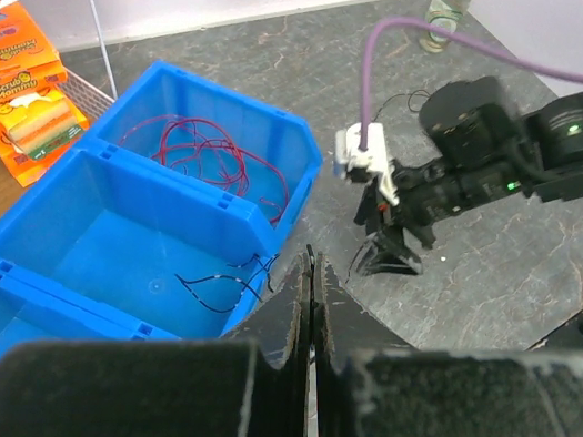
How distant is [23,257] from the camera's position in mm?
443

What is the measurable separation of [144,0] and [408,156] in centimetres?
49.4

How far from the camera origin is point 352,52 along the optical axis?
0.793 meters

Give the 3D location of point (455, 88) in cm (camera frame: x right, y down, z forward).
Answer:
(13.7, -10.9, 35.3)

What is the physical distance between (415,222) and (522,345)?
0.824 feet

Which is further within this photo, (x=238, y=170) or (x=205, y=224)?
(x=238, y=170)

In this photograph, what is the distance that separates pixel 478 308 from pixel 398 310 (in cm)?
11.0

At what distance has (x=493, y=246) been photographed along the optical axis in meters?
0.605

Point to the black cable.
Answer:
(217, 276)

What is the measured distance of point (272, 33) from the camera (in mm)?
789

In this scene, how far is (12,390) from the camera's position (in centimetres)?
3.4

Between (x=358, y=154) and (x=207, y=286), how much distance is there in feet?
0.814

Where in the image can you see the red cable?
(213, 160)

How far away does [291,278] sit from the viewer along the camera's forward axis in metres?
0.119

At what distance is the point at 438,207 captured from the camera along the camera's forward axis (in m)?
0.410

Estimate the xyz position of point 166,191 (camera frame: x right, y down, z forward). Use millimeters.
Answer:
(-131, -29, 463)

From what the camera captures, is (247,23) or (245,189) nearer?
(245,189)

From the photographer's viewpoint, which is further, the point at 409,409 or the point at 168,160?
the point at 168,160

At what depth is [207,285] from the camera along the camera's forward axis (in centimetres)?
51.6
